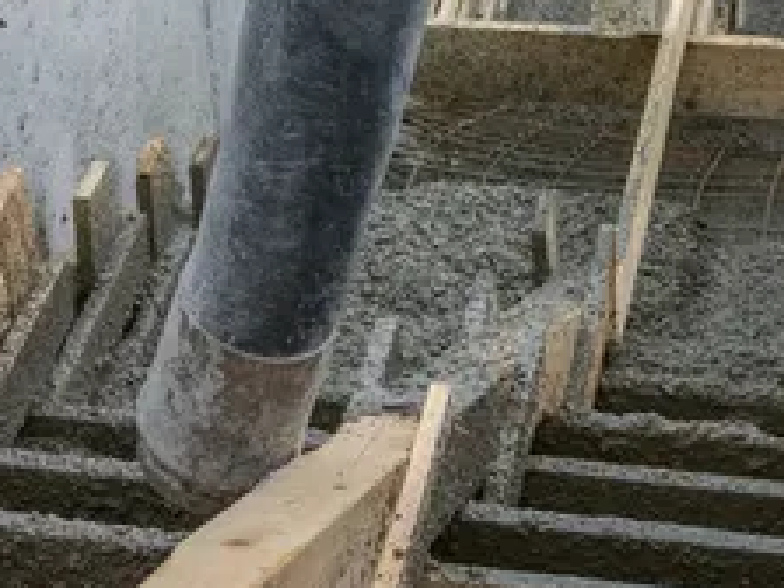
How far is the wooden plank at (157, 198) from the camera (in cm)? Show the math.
Endpoints: (157, 137), (157, 259)
Actual size ≈ 31.3 cm
Size in pixels = 259 - 137 = 122 px
Focal length ≈ 1990 px
Distance = focal length · actual size / size in pixels = 1990 · 31.3 / 122 = 510.5 cm
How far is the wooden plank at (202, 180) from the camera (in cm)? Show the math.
Endpoints: (215, 136), (194, 224)
Actual size ≈ 25.7 cm
Size in pixels = √((215 - 194)² + (224 - 136)²) = 90 px
Distance = focal length · actual size / size in pixels = 1990 · 25.7 / 90 = 568.3 cm
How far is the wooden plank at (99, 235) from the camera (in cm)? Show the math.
Endpoints: (93, 162), (93, 290)
Actual size ≈ 30.2 cm
Size in pixels = 290 - 162 = 128 px
Distance = focal length · actual size / size in pixels = 1990 · 30.2 / 128 = 469.5 cm
